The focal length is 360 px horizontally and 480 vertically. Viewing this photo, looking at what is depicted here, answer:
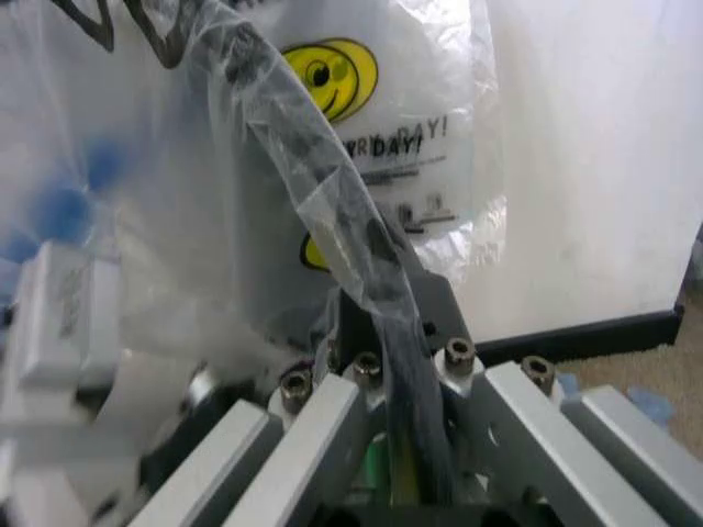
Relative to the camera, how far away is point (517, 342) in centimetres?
55.3

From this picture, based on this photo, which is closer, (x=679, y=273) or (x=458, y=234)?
(x=458, y=234)

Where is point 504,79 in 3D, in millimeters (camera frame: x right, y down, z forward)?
(171, -156, 394)

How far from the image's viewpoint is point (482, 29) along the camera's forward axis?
31.7 cm

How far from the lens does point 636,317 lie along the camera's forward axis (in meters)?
0.546

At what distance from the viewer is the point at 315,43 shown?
13.16 inches

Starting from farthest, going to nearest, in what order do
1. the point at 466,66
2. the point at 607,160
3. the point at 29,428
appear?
the point at 607,160
the point at 466,66
the point at 29,428

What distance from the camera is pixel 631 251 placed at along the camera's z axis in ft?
1.631

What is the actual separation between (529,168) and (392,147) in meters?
0.193

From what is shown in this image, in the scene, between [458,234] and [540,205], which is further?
[540,205]

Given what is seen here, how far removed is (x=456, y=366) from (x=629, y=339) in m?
0.626

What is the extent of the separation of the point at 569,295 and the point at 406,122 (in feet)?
1.140

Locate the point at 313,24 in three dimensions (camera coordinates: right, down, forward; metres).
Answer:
(-0.035, -0.167, 0.326)

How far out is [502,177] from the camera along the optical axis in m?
0.354

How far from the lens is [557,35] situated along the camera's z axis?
0.379 m

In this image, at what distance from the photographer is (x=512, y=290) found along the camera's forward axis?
1.685 ft

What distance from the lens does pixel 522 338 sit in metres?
0.551

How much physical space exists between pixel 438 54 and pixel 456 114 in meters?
0.045

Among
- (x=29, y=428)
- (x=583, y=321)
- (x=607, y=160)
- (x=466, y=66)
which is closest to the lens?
(x=29, y=428)

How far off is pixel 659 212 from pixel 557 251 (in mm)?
135

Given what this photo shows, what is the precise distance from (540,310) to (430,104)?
328mm

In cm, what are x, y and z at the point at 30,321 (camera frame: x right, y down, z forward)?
(-9.8, 1.3, 10.6)

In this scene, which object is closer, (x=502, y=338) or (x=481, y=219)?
(x=481, y=219)
